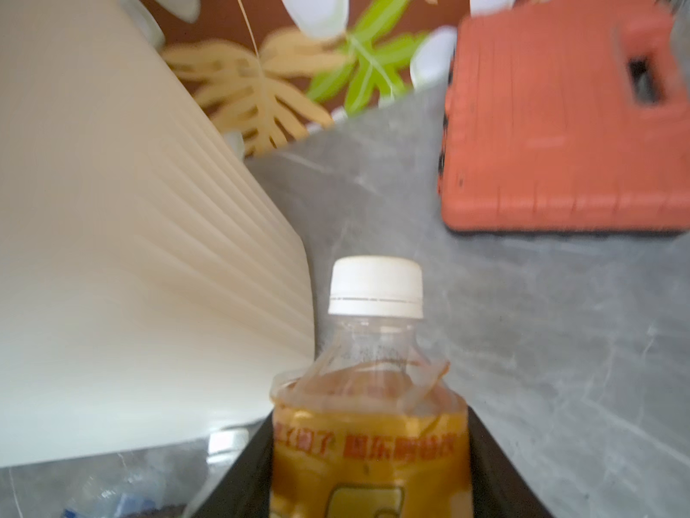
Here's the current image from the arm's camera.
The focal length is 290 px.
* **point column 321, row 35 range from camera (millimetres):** 374
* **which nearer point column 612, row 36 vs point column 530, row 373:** point column 530, row 373
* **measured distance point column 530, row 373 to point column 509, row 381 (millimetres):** 17
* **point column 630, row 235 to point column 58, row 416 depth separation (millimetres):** 92
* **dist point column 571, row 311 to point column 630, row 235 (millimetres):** 81
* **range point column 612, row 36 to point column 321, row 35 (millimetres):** 313
